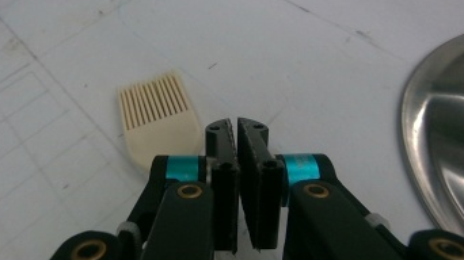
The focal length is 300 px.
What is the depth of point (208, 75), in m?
0.15
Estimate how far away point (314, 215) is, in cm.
6.0
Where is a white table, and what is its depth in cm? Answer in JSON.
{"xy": [52, 46], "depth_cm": 16.8}
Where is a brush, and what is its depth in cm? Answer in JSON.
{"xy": [158, 110], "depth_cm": 13.6}
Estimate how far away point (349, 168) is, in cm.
11.5
